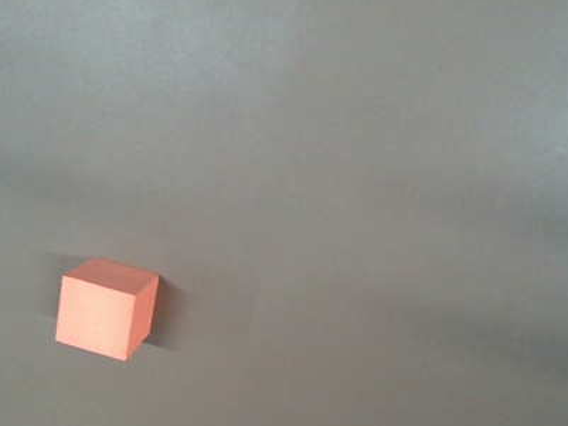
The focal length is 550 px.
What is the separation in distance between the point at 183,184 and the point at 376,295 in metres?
0.192

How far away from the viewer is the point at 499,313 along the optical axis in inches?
18.37

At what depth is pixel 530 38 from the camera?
0.426 meters

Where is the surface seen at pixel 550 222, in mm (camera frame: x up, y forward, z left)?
(-9, 448, -219)

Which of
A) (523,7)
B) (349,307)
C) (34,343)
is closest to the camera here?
(523,7)

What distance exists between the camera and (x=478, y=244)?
45.8 cm

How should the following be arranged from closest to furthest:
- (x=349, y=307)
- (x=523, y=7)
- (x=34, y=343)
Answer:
(x=523, y=7)
(x=349, y=307)
(x=34, y=343)

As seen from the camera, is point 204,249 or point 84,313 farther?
point 204,249

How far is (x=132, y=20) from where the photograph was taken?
45.5cm

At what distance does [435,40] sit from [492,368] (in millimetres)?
283

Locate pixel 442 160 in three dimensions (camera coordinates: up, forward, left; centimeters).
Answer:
(4.2, 44.9, -12.9)

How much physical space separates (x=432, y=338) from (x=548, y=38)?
0.847 feet

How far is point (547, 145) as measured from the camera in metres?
0.438

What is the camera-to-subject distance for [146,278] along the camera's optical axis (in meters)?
0.479

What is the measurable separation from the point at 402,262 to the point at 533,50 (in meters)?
0.193

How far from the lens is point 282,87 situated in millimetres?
452

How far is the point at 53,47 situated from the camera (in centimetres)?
46.5

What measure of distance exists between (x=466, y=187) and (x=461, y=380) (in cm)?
17.4

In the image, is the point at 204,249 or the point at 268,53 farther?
the point at 204,249

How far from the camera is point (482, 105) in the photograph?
43.8 centimetres

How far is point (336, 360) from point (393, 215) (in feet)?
0.464

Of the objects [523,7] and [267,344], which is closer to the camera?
[523,7]

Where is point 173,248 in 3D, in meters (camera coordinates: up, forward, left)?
(-0.032, 0.487, 0.098)
